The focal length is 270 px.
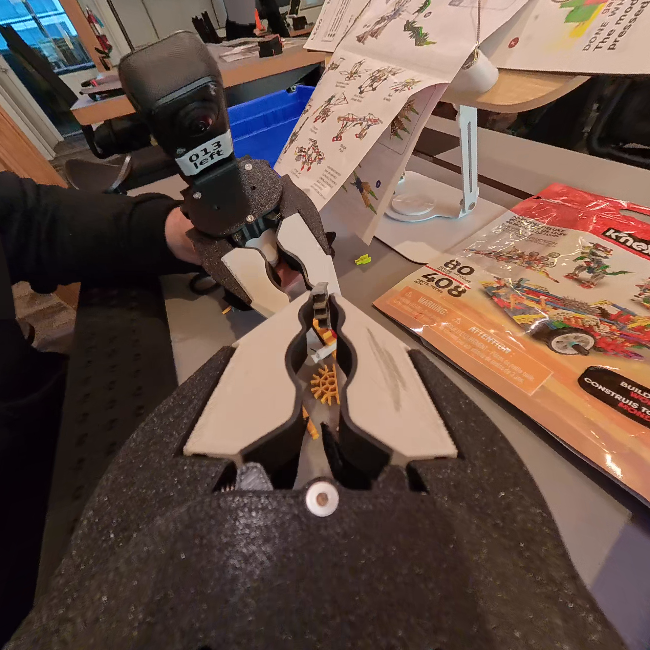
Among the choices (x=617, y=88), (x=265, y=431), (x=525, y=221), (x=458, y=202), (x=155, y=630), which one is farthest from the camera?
(x=617, y=88)

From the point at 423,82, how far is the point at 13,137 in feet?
2.902

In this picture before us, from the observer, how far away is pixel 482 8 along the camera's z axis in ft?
0.697

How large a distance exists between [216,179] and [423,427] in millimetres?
215

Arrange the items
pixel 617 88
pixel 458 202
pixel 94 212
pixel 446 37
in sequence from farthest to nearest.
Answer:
pixel 617 88
pixel 458 202
pixel 94 212
pixel 446 37

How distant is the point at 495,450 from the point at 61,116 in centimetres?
638.5

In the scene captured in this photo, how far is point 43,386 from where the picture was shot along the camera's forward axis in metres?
0.265

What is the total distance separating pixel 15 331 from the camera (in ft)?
0.857

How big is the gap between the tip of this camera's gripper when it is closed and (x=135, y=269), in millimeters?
307

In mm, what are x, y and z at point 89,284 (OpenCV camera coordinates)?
(-318, -54, 367)

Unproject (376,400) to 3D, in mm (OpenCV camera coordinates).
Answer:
(14, 21, 77)

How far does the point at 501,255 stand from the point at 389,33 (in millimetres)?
253

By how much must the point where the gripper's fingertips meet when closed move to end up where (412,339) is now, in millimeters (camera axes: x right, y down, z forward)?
(85, 29, 114)

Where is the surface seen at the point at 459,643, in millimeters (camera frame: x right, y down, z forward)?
(18, 43, 37)

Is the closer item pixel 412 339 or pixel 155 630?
pixel 155 630

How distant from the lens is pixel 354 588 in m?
0.041

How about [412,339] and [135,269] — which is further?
[135,269]

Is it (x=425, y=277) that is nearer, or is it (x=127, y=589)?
(x=127, y=589)

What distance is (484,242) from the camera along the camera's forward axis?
33.6cm

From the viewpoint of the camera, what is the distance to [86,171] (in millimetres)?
452

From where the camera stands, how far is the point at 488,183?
426mm

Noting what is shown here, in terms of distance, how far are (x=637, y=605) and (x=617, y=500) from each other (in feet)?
0.163

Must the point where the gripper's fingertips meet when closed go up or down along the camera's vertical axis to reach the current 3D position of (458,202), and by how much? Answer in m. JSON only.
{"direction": "up", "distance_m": 0.163}

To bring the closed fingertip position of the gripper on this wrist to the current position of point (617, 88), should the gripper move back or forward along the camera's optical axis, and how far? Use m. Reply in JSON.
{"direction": "forward", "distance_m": 0.774}

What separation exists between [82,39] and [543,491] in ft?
16.850

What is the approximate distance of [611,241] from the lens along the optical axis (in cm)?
30.0

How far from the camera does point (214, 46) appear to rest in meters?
1.300
